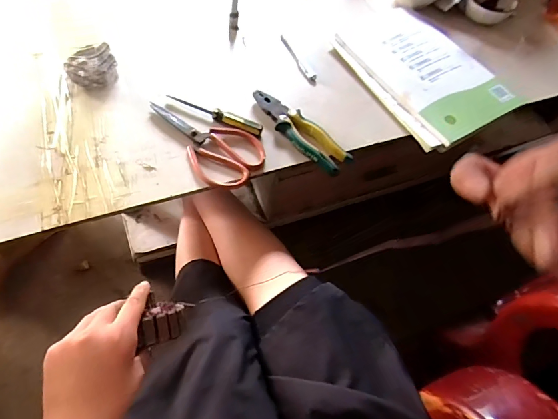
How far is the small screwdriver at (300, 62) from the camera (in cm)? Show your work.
Edges: (280, 36), (316, 83)
Real size across the line of sight ≈ 10.8 cm
Apparent size = √((316 - 280)² + (83 - 36)²) = 59 px
Focal length ≈ 400 px
Depth = focal length × real size / apparent size = 400 × 10.8 / 59 = 73.2 cm
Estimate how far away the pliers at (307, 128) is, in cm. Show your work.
Edges: (252, 92), (339, 169)
Real size across the line of sight ≈ 18.4 cm
Apparent size = √((339 - 252)² + (169 - 92)²) = 116 px
Depth = focal length × real size / apparent size = 400 × 18.4 / 116 = 63.4 cm
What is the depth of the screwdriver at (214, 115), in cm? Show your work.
Edges: (166, 96), (262, 131)
Real size across the line of sight ≈ 16.2 cm
Apparent size = √((262 - 166)² + (131 - 96)²) = 102 px
Depth = focal length × real size / apparent size = 400 × 16.2 / 102 = 63.5 cm
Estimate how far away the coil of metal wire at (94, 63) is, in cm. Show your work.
Edges: (63, 65), (117, 65)
Real size across the line of sight ≈ 8.9 cm
Apparent size = 117 - 63 = 54 px
Depth = focal length × real size / apparent size = 400 × 8.9 / 54 = 65.9 cm
